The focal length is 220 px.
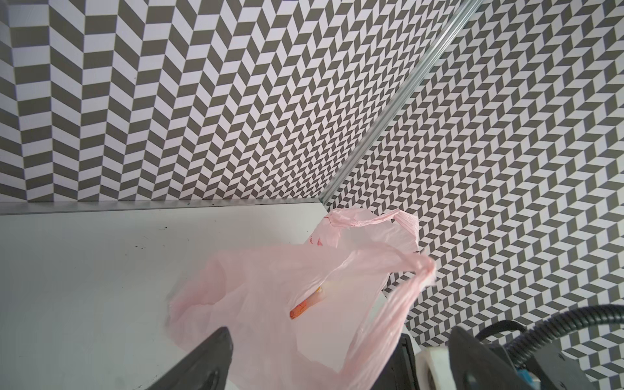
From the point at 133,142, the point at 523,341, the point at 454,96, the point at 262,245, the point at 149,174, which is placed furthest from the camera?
the point at 454,96

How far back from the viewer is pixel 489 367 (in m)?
0.069

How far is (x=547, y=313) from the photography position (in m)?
0.544

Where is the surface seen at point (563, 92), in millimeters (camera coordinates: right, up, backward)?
(518, 251, -490)

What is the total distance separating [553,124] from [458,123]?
194mm

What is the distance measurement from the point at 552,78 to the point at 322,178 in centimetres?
63.8

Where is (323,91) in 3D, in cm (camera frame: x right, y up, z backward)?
(-1.7, 25.8, -50.6)

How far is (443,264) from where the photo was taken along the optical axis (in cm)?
67.2

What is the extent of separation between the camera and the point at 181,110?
359mm

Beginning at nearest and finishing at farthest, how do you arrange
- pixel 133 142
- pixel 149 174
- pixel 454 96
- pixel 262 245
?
1. pixel 133 142
2. pixel 149 174
3. pixel 262 245
4. pixel 454 96

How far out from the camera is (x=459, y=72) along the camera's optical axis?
23.57 inches

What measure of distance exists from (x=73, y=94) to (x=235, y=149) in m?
0.235

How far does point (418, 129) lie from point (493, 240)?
361mm

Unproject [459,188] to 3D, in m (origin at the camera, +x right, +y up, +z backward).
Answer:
(0.365, 0.059, -0.627)

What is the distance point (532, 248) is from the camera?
21.67 inches

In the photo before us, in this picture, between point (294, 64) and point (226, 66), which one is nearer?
point (226, 66)

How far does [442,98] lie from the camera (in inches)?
24.68

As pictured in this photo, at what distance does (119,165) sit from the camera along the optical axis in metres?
0.363

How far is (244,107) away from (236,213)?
24.4cm

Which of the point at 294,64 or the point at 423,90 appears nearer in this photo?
the point at 294,64

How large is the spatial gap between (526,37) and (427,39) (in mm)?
217

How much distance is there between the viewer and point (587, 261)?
0.498 meters

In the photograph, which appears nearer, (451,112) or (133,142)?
(133,142)
